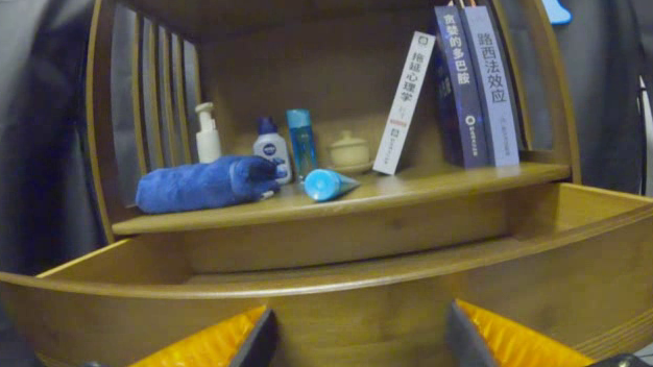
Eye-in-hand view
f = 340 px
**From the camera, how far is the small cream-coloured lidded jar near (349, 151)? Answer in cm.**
57.6 centimetres

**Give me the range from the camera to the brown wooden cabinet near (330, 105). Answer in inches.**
26.2 inches

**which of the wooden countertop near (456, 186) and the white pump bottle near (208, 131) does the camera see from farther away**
The white pump bottle

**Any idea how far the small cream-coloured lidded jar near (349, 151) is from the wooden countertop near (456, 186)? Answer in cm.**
27.7 centimetres

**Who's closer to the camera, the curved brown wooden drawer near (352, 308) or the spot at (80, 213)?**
The curved brown wooden drawer near (352, 308)

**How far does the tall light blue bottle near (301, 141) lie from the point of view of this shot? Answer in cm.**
59.9 centimetres

